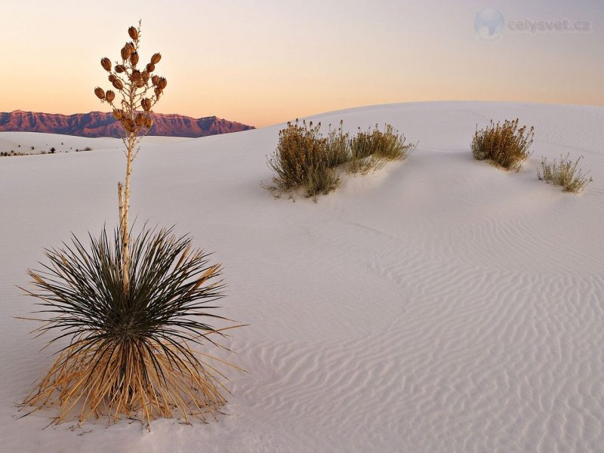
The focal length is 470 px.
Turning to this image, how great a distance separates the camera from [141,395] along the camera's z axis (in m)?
3.28

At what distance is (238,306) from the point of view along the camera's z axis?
19.1 feet

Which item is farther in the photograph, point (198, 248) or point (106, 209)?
point (106, 209)

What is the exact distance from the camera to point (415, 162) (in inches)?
467

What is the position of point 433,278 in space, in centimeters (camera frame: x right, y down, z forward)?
(192, 77, 689)

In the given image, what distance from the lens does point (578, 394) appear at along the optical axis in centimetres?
414

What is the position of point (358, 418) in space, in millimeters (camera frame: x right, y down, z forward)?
(448, 1530, 3758)

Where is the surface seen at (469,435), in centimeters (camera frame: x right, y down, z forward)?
(128, 159, 359)

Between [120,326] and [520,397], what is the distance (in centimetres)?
336

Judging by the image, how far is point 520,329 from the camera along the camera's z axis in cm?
539

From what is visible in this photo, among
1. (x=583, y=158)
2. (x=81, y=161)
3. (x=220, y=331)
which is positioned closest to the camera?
(x=220, y=331)

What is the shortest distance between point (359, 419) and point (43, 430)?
227 centimetres

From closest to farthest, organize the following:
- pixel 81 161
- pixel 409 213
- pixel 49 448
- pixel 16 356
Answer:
pixel 49 448 < pixel 16 356 < pixel 409 213 < pixel 81 161

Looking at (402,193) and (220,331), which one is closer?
(220,331)

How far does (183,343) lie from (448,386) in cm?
255

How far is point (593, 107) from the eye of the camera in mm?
25250

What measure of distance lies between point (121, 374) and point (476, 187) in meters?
8.70

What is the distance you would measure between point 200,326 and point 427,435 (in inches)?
75.4

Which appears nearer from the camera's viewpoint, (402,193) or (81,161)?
(402,193)

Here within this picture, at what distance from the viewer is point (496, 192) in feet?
32.8

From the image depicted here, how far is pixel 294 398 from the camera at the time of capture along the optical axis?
402 centimetres

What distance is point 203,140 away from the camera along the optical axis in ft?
70.9

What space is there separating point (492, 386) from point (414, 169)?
7.77 metres
